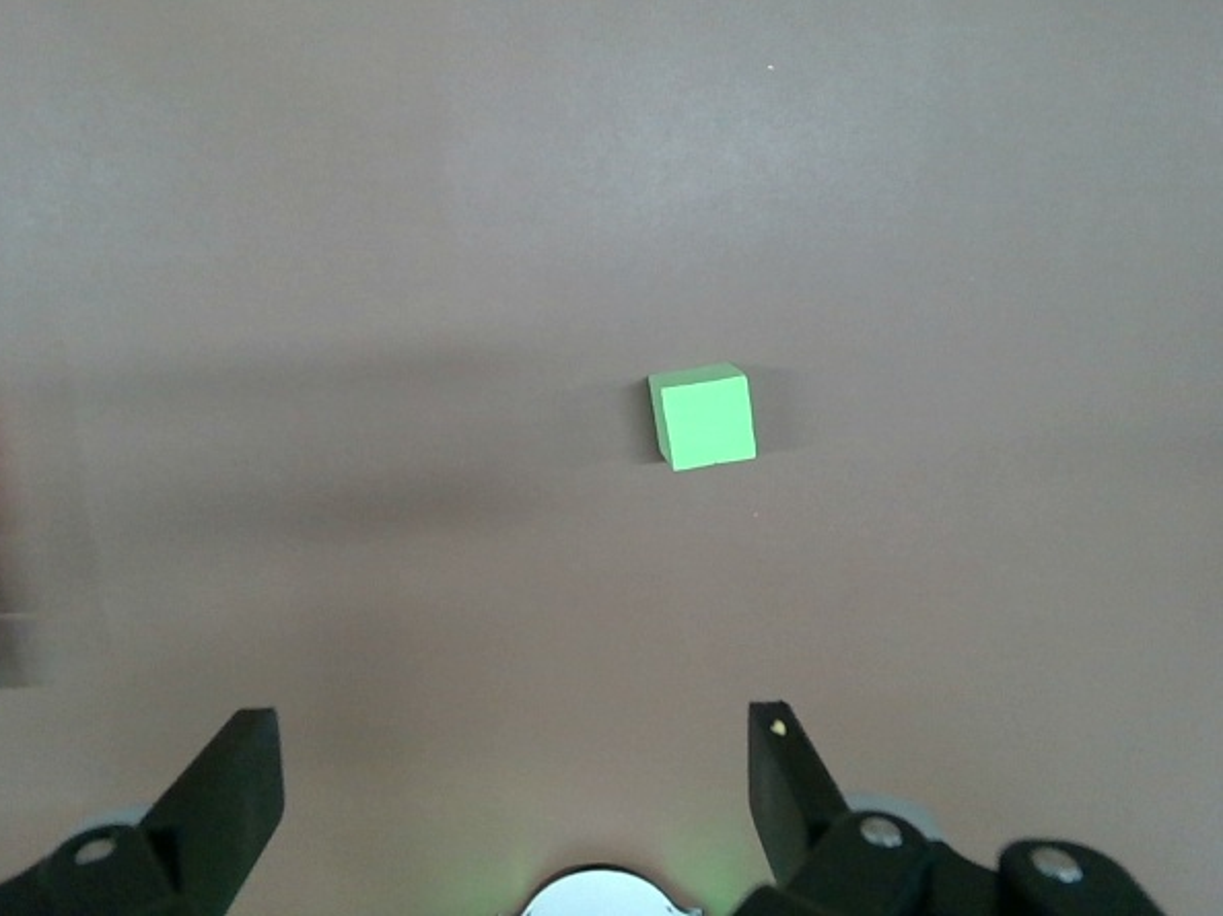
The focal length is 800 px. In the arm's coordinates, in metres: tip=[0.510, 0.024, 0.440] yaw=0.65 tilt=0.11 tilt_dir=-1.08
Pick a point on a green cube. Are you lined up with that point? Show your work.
Green cube: at (703, 402)
Spot straight below the gripper: (558, 372)
Error right in the picture ≈ 0.099 m
Error up in the picture ≈ -0.014 m
Picture right, in the arm's axes = (cos(yaw), sin(yaw)) = (cos(0.65), sin(0.65)) = (0.796, 0.605)
Picture up, in the arm's axes = (-sin(yaw), cos(yaw)) = (-0.605, 0.796)
Move = error right × picture right + error up × picture up = 0.099 × (0.796, 0.605) + (-0.014) × (-0.605, 0.796) = (0.087, 0.049) m
New position = tip + move = (0.510, 0.024) + (0.087, 0.049) = (0.597, 0.073) m
Length of the move = √(0.087² + 0.049²) = 0.100 m
Lined up (within 0.02 m)? 0.100 ≥ 0.02, so no
